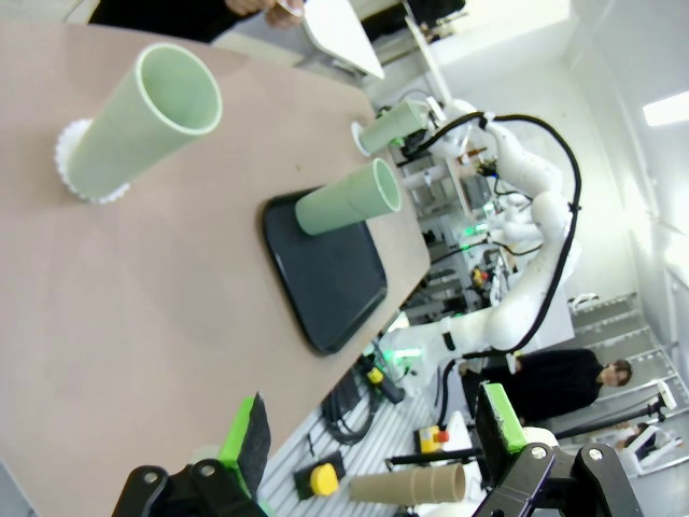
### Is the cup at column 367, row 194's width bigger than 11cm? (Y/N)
N.

